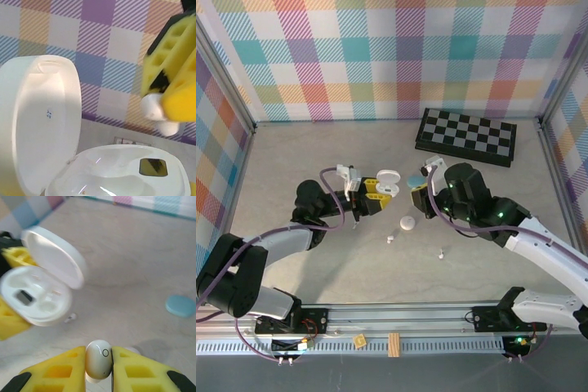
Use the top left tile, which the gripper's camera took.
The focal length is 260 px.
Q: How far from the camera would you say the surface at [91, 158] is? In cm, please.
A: 8.9 centimetres
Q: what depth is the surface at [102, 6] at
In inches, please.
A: 27.7 inches
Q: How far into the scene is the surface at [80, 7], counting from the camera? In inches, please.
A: 28.2 inches
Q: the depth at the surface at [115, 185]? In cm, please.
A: 7.4 centimetres
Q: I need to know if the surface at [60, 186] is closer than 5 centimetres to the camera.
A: no
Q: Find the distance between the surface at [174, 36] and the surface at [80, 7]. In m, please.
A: 0.597 metres
